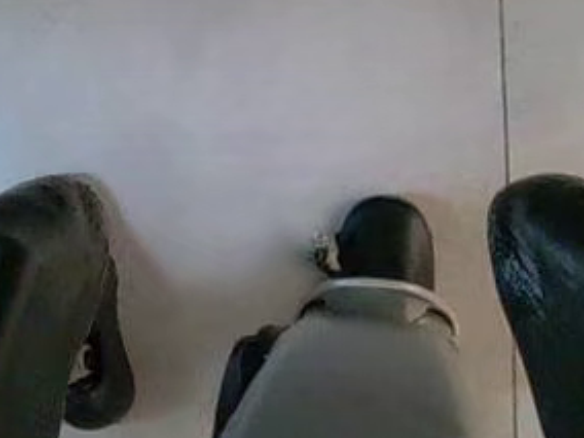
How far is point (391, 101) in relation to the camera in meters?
0.625

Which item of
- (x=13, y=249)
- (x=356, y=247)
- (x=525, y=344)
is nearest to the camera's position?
(x=13, y=249)

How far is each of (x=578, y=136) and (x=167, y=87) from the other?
31.0 cm

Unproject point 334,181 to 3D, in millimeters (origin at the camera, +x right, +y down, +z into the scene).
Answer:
(31, -28, 637)

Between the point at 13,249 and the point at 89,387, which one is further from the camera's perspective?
the point at 89,387

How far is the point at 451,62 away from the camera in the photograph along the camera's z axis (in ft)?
2.032

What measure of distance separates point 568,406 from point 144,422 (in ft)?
2.033

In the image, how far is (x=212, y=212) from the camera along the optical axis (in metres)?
0.649

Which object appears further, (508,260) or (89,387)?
(89,387)

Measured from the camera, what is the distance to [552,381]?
9.2cm

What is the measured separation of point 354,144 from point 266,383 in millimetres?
425

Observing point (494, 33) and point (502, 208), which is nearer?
point (502, 208)

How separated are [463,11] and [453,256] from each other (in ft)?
0.599

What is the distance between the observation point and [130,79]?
637mm

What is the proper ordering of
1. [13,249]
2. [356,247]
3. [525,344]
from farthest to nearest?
1. [356,247]
2. [525,344]
3. [13,249]

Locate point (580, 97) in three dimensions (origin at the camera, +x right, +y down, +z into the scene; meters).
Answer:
(0.212, -0.090, 0.621)

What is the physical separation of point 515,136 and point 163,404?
0.341m

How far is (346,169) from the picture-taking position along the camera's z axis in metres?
0.635

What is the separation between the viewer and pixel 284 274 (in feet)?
2.136

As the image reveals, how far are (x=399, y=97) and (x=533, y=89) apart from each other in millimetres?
98

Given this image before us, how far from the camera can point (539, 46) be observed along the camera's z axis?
2.031 feet

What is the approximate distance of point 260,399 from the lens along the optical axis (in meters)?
0.208

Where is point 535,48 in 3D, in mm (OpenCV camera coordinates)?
(180, -127, 619)
